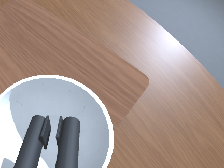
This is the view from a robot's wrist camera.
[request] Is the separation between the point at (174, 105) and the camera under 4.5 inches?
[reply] no
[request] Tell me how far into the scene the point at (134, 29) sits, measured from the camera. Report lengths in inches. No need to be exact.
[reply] 9
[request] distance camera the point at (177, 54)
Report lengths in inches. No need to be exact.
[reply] 9
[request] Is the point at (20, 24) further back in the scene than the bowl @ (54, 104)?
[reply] yes
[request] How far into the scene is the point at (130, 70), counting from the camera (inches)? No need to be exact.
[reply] 7
